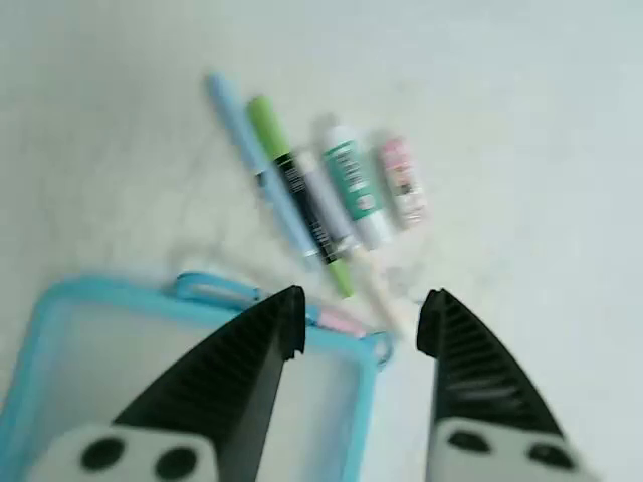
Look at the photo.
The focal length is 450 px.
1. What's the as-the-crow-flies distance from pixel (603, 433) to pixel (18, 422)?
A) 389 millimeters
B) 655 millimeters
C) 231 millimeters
A) 389 millimeters
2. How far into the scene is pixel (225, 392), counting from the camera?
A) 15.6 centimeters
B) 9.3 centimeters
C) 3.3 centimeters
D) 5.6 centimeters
B) 9.3 centimeters
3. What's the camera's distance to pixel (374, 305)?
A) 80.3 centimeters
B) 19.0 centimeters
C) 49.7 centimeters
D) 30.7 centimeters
D) 30.7 centimeters
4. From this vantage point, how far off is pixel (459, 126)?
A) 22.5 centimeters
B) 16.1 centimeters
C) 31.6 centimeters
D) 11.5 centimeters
C) 31.6 centimeters
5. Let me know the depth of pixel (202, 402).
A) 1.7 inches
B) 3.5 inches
B) 3.5 inches
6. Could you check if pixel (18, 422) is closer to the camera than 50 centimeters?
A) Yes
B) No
A) Yes
